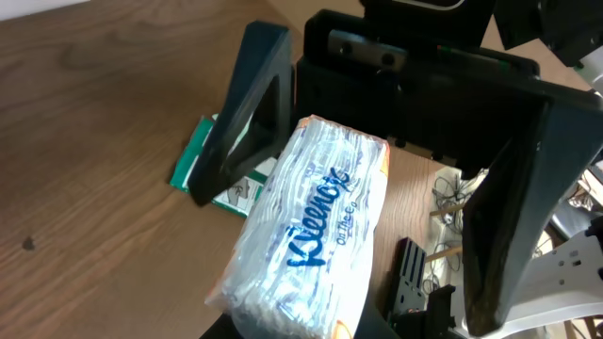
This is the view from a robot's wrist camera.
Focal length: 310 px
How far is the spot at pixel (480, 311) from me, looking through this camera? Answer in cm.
That's 8.9 centimeters.
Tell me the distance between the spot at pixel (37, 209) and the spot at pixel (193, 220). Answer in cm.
My estimate is 17.6 centimeters.
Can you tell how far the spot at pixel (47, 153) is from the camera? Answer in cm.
Estimated at 37.7 centimeters.
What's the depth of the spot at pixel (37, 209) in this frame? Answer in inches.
Somewhere near 13.6 inches.
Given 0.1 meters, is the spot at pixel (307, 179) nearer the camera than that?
yep
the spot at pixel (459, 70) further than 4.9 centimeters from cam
yep
